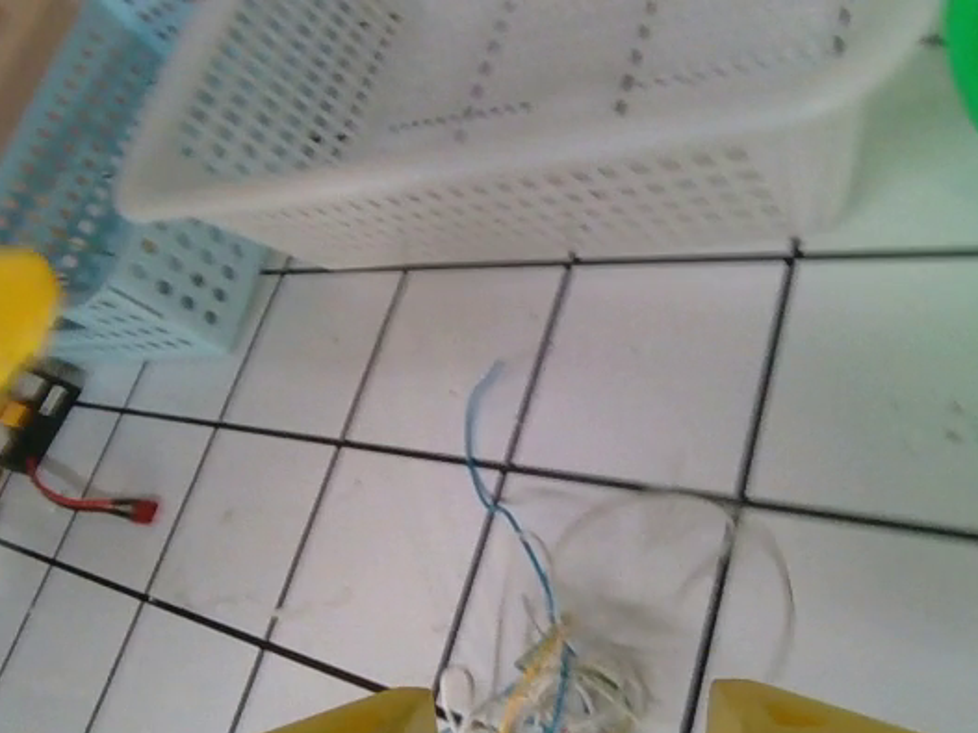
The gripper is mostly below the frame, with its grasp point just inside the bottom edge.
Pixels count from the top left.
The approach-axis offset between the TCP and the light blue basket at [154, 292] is 0.311 m.
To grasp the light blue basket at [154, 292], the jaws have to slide left.
